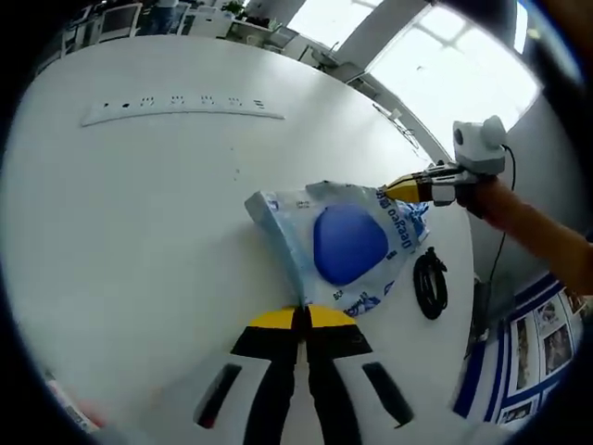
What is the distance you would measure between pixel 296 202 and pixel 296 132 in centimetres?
16.8

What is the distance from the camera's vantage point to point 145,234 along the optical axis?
0.328ft

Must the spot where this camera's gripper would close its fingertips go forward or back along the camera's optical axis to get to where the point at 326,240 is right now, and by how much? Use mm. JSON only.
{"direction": "forward", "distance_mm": 28}

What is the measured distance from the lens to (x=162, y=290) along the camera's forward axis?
0.09m

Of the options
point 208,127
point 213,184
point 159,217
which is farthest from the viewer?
point 208,127

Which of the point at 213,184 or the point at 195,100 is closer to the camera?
the point at 213,184

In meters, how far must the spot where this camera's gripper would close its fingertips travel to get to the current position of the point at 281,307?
0.02

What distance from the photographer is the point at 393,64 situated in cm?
169.4

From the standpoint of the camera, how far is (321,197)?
0.17m

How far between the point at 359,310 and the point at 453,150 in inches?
89.48

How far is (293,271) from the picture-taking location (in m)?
0.12

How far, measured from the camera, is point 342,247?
15.9 centimetres

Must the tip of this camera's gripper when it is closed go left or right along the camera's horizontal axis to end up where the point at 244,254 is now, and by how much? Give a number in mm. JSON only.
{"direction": "left", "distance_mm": 39}

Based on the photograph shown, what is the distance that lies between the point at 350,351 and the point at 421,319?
214 mm

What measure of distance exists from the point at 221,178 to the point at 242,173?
2.2 centimetres

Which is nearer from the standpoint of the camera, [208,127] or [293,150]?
[208,127]

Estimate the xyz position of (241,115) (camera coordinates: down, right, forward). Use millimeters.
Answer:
(-138, -81, 223)

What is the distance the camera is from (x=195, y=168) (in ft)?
0.49

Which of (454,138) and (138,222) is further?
(454,138)

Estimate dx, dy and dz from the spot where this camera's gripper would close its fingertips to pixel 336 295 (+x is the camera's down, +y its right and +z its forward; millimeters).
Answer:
(7, 29, 15)

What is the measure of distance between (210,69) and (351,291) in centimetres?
43.0

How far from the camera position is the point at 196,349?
84 millimetres

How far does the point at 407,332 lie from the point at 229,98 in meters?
0.39

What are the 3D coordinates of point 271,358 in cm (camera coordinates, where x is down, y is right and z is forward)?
(5.5, -1.2, 6.3)

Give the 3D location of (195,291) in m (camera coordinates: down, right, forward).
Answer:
(0.045, -0.067, 0.104)

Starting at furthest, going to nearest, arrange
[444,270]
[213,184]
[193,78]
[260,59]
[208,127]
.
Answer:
[260,59], [444,270], [193,78], [208,127], [213,184]

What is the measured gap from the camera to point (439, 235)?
408mm
